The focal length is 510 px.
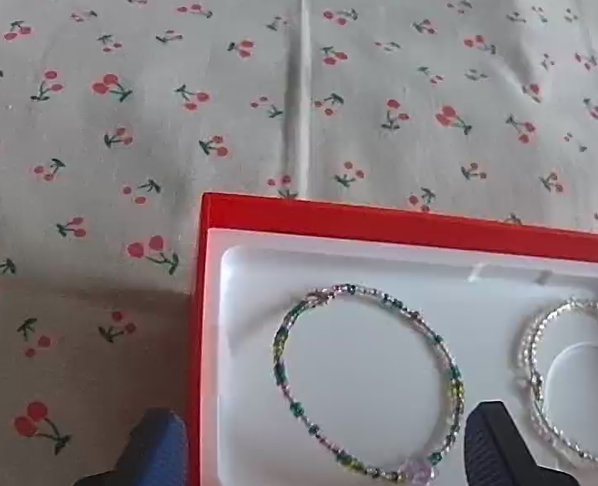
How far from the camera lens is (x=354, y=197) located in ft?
0.837

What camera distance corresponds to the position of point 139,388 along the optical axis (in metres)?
0.192

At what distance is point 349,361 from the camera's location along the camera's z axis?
177 mm

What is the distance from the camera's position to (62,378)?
18.6cm

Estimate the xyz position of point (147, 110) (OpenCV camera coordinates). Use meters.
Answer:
(-0.066, -0.057, 0.256)

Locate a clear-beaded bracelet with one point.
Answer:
[530, 356]

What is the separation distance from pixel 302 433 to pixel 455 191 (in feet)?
0.485

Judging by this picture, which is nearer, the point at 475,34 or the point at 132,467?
the point at 132,467

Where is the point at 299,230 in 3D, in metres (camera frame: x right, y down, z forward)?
(0.000, -0.004, 0.188)

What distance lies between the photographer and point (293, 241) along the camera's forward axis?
18.8 cm

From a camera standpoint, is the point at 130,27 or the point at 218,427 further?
the point at 130,27

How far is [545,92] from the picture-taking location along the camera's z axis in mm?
317

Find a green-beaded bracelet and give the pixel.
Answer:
(298, 405)

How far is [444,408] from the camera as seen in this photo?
0.574 feet

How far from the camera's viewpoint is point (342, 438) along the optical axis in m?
0.162

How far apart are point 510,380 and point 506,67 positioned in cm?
20.2

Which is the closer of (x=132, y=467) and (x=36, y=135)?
(x=132, y=467)

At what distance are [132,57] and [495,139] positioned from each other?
0.580ft

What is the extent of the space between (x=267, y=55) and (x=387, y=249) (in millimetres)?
141
